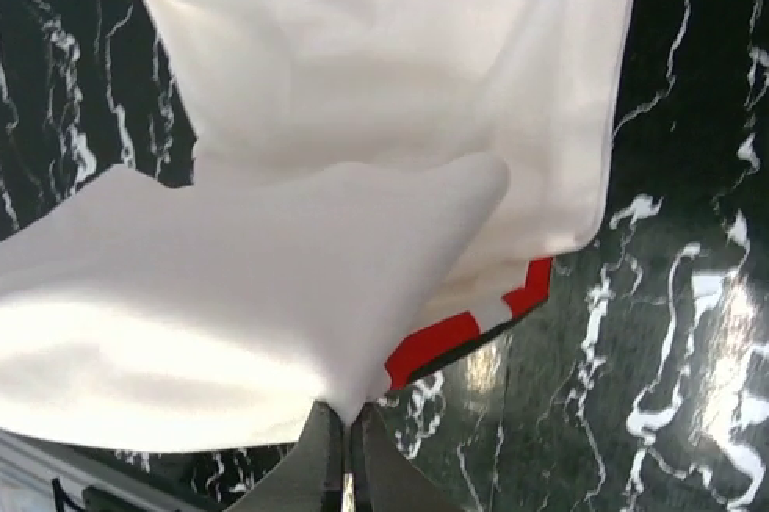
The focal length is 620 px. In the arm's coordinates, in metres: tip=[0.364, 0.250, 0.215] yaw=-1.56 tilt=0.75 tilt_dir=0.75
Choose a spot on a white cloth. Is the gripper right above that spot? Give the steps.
White cloth: at (386, 104)
Where the gripper would land: (526, 285)
Error right in the picture ≈ -0.094 m
Error up in the picture ≈ 0.074 m
Picture right, in the arm's axes = (cos(yaw), sin(yaw)) = (cos(-1.56), sin(-1.56)) = (0.011, -1.000)
Picture up, in the arm's axes = (-sin(yaw), cos(yaw)) = (1.000, 0.011)
Move = error right × picture right + error up × picture up = -0.094 × (0.011, -1.000) + 0.074 × (1.000, 0.011) = (0.073, 0.095) m
Target = tip + move = (0.364, 0.250) + (0.073, 0.095) = (0.437, 0.345) m
Distance to move = √(0.073² + 0.095²) = 0.120 m
Lined up (within 0.02 m)? 0.120 ≥ 0.02, so no
